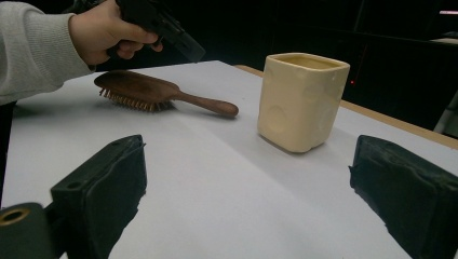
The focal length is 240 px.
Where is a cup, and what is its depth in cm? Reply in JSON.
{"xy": [304, 79], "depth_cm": 24.9}
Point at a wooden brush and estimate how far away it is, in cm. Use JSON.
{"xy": [142, 92], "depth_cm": 36.1}
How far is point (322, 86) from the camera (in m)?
0.252
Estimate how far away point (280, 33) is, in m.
1.496
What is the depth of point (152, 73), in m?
0.578
